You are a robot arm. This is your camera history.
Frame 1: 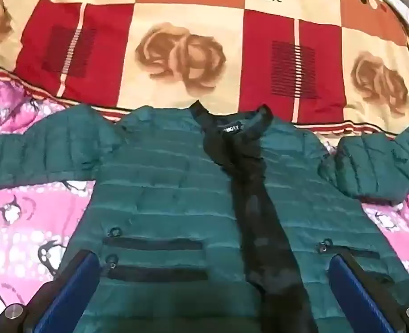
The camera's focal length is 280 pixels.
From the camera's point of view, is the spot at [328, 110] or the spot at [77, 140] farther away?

The spot at [328, 110].

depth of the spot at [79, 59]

22.0 inches.

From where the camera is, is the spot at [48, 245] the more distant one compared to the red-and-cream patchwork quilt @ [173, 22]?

No.

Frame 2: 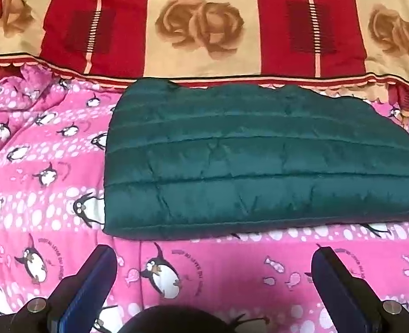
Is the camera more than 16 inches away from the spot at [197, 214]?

No.

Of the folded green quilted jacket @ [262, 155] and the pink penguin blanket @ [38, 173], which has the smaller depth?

The folded green quilted jacket.

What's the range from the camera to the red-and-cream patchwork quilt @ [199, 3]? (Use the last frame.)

22.7 inches.

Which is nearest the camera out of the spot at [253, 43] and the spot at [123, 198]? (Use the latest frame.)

The spot at [123, 198].

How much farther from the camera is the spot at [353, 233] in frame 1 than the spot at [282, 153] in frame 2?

3.6 inches.

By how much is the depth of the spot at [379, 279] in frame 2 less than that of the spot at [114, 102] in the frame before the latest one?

12.5 inches.

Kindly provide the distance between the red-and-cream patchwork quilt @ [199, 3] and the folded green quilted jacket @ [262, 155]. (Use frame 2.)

19.3 inches.

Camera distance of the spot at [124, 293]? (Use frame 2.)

10.3 inches.

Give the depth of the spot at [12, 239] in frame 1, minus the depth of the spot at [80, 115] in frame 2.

-10.0 inches.

